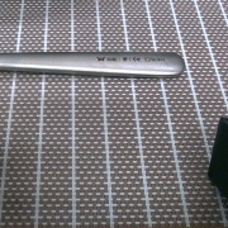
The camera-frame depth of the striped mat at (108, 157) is 10.6 cm.
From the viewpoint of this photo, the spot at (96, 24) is 13.9 cm away.
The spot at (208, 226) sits 9.9 cm from the camera.
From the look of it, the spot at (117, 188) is 10.0 cm from the camera.
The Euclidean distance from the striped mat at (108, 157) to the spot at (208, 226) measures 4.1 cm.
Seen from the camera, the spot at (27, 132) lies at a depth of 10.6 cm.
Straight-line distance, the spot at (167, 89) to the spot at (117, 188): 5.0 cm.
